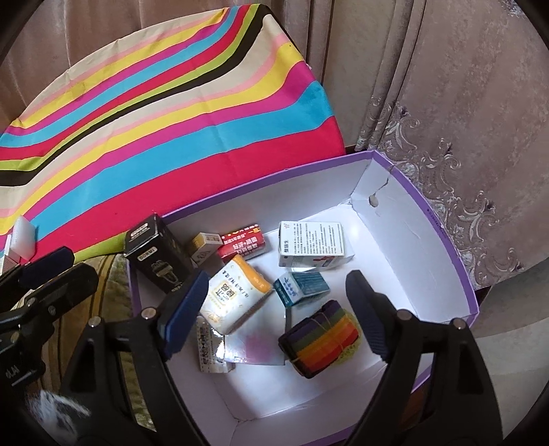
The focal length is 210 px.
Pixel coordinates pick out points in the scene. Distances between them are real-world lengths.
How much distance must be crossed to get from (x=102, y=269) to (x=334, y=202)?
31.3 centimetres

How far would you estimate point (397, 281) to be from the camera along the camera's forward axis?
0.263 metres

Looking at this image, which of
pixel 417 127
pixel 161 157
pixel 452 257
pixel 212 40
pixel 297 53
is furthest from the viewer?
pixel 417 127

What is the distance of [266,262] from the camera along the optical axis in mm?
278

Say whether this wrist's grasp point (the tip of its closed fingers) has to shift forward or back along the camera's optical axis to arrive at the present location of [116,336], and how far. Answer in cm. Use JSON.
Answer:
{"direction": "back", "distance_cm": 7.4}

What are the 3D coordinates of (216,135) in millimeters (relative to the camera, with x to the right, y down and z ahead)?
(-80, -103, 256)

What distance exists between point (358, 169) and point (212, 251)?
0.207 m

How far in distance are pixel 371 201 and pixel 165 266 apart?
26.9 cm

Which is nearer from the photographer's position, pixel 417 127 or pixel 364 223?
pixel 364 223

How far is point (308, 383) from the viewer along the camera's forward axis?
194 millimetres

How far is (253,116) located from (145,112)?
0.708 ft

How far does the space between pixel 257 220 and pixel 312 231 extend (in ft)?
0.251

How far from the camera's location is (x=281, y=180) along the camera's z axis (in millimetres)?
217

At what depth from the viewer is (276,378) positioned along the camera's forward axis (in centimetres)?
19.8

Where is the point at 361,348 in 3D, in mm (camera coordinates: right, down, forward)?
(108, 173, 218)

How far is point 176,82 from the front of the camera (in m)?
0.364

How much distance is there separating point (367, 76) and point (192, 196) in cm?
84.1

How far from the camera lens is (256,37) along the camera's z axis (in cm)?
29.0

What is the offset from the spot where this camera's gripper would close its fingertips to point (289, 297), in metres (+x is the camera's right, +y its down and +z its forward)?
(0.011, 0.046, 0.070)

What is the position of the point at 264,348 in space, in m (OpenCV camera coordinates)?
(-0.014, 0.141, 0.190)

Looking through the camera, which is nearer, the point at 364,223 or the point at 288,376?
the point at 288,376

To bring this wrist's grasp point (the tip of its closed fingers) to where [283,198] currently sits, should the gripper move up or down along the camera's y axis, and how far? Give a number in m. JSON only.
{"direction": "up", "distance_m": 0.054}

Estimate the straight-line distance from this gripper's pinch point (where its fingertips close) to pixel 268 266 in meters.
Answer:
0.151

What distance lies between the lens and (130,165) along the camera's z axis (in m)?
0.230

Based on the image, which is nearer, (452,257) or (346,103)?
(452,257)

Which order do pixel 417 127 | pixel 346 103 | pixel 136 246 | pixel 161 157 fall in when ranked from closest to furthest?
pixel 136 246 < pixel 161 157 < pixel 417 127 < pixel 346 103

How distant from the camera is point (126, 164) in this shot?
0.758ft
